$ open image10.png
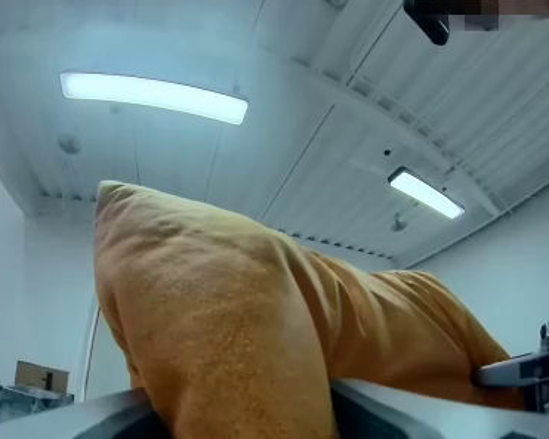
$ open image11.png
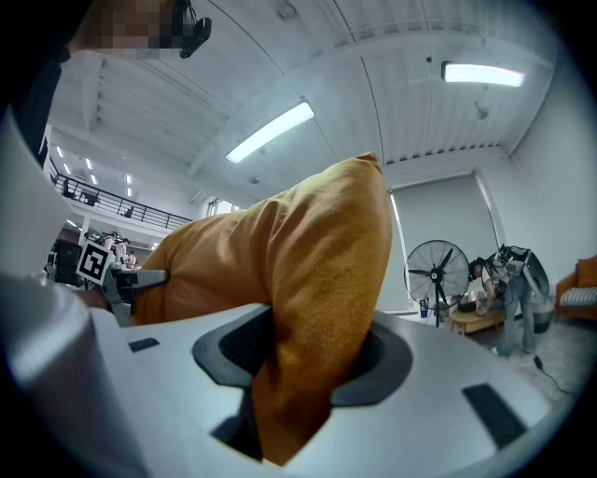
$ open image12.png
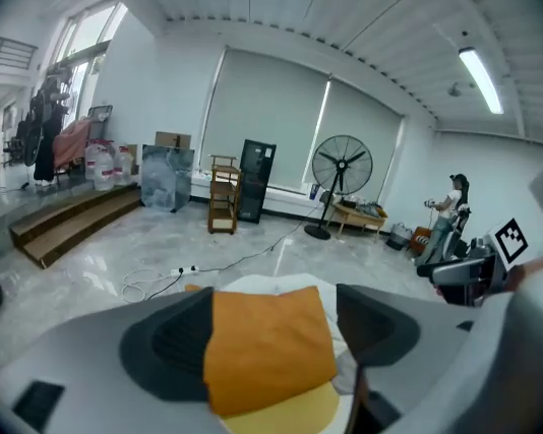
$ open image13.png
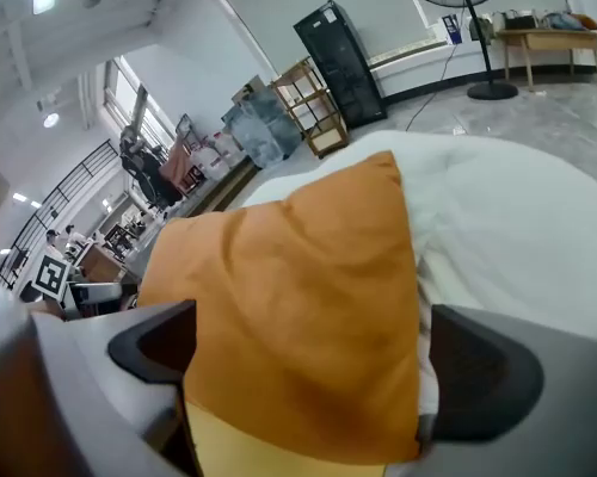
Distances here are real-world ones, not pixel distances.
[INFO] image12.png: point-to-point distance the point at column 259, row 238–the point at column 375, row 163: 2.7 m
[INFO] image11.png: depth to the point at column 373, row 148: 1.8 m
